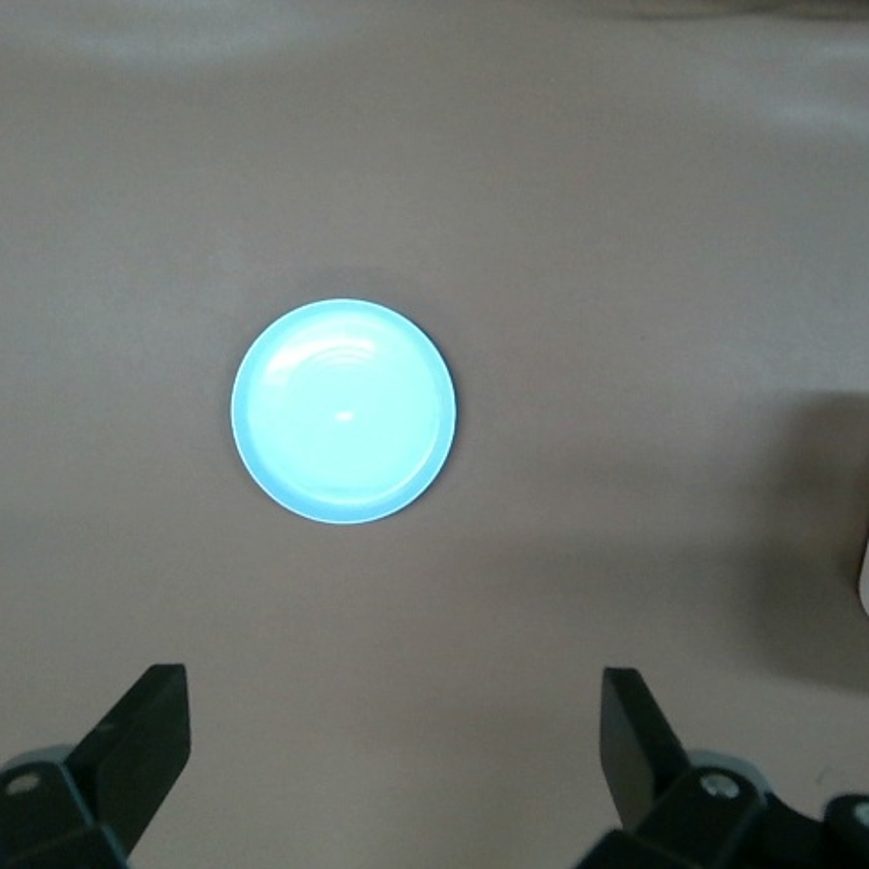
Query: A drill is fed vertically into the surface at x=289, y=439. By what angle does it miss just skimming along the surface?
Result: approximately 88 deg
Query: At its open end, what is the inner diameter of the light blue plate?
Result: approximately 0.172 m
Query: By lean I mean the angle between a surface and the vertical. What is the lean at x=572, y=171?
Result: approximately 90 deg
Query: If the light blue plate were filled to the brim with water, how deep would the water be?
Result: approximately 0.010 m
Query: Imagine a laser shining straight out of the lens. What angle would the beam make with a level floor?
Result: approximately 86 deg
